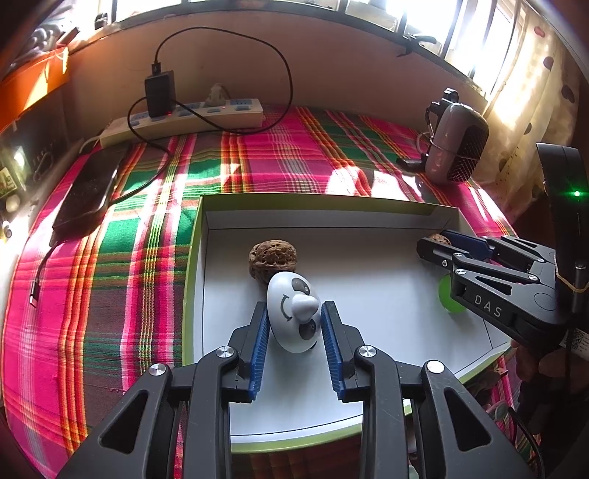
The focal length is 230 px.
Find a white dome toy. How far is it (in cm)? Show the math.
Position in the image: (293, 301)
Edges: (268, 312), (320, 312)
Span in the image = 320 - 268 = 52 px
Physical span ≈ 2.7 cm
Distance = focal length · physical span / span in the image = 230 · 2.7 / 52 = 11.9 cm
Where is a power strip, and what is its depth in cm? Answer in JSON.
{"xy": [238, 114], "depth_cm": 26.4}
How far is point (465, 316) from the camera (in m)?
0.154
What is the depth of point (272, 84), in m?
0.335
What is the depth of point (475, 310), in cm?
9.5
